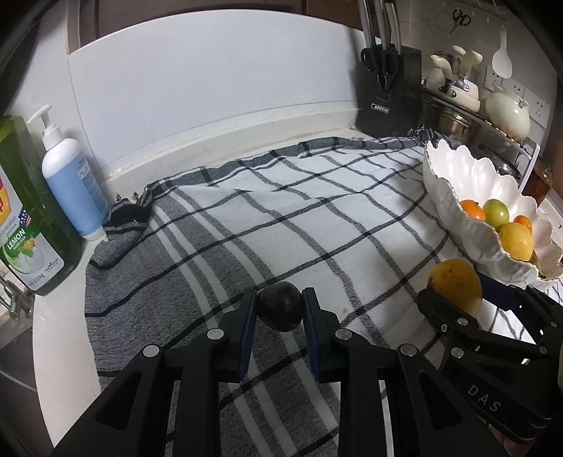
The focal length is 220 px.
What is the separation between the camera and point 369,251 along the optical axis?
0.195m

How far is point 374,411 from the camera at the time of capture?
39 millimetres

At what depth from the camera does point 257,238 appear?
8.20 inches

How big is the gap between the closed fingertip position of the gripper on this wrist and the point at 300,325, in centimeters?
3.8

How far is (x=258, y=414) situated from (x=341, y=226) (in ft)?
0.613

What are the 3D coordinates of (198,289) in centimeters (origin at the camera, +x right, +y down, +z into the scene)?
(-6.8, 4.2, 17.1)

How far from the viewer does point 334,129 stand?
41.8 centimetres

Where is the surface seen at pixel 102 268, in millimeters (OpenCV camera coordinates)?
(-184, 31, 169)

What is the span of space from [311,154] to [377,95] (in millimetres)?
229

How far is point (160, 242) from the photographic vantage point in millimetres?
207

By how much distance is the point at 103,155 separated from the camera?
0.212 meters

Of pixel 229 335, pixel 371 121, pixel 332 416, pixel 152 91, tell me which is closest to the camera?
pixel 229 335

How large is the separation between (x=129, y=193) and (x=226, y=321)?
0.280 metres

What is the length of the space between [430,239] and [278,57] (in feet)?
1.149

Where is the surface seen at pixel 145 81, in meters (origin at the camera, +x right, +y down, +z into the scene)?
(-0.176, -0.207, 0.185)

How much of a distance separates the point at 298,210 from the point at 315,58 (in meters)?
0.312

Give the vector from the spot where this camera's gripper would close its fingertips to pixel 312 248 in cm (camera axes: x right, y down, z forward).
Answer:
(3.1, -2.6, 6.8)

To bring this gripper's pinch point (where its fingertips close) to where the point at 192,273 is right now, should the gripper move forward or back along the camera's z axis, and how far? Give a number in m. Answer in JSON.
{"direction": "forward", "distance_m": 0.051}

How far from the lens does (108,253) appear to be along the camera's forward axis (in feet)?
0.576

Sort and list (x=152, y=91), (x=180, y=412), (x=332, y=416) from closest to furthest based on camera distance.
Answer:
(x=180, y=412)
(x=332, y=416)
(x=152, y=91)

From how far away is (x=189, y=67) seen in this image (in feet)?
0.684

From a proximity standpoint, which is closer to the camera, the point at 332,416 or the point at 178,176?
the point at 332,416

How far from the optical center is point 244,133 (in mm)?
315

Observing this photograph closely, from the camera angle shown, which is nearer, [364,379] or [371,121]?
[364,379]

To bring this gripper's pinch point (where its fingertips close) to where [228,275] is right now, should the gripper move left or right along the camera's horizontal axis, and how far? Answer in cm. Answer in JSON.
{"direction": "left", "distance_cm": 4.3}

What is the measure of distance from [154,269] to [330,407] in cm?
18.9

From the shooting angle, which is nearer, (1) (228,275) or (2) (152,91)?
(1) (228,275)
